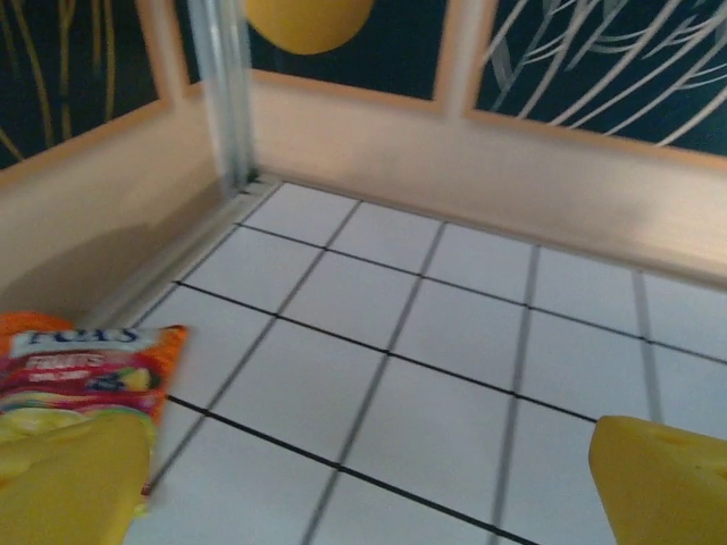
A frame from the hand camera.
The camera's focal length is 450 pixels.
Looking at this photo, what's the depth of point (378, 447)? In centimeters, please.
29.5cm from the camera.
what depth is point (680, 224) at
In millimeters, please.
It's about 437mm away.
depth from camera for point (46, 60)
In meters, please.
I'd estimate 0.334m.
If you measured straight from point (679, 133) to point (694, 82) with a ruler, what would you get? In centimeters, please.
It's about 4.3cm.
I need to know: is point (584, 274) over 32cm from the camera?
yes
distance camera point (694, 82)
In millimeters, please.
Somewhere near 373mm.
